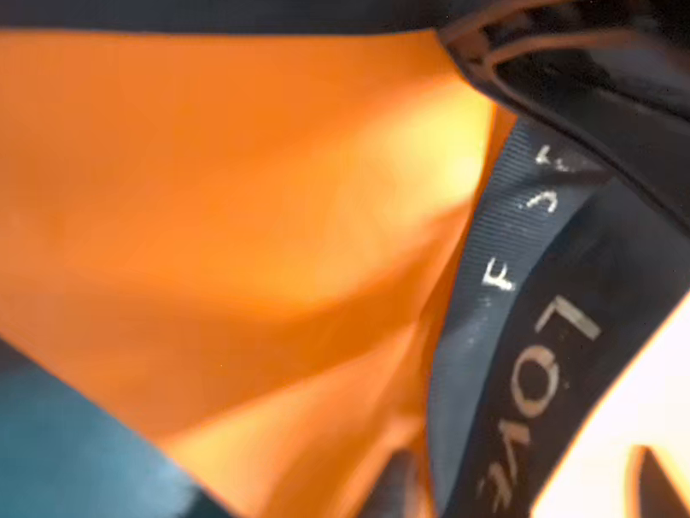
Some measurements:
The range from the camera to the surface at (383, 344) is 15 cm.
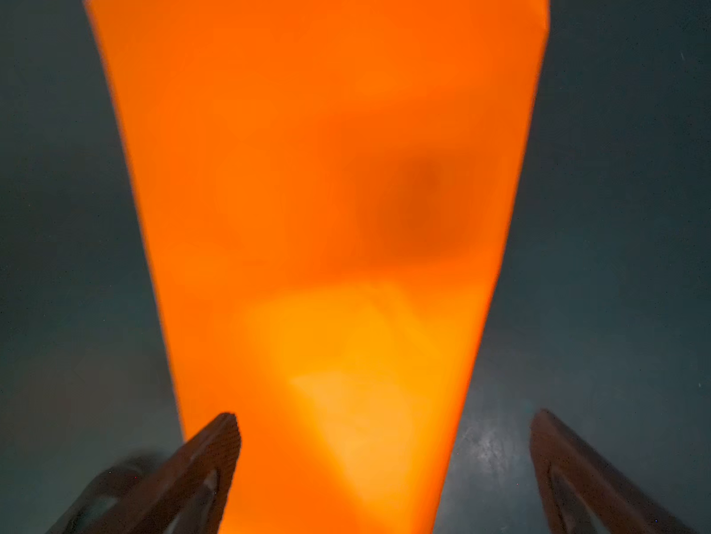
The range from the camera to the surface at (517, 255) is 21 cm.
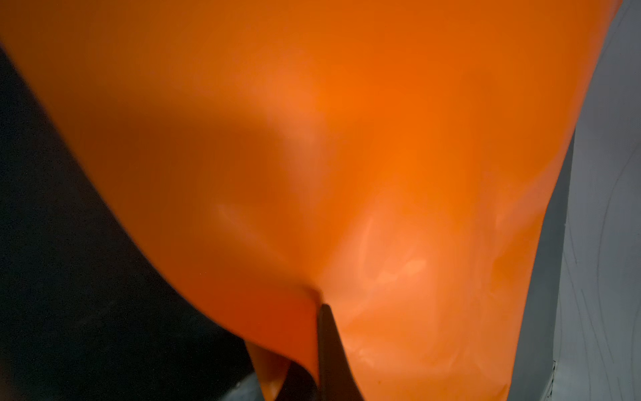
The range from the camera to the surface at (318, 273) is 10 cm.
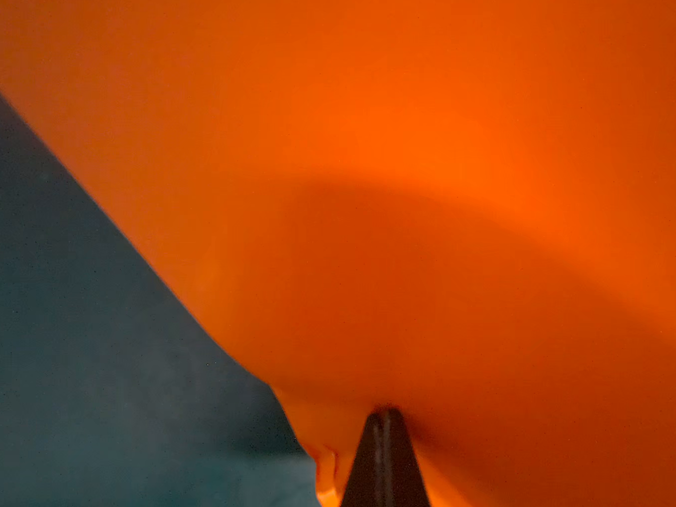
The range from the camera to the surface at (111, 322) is 10 cm.
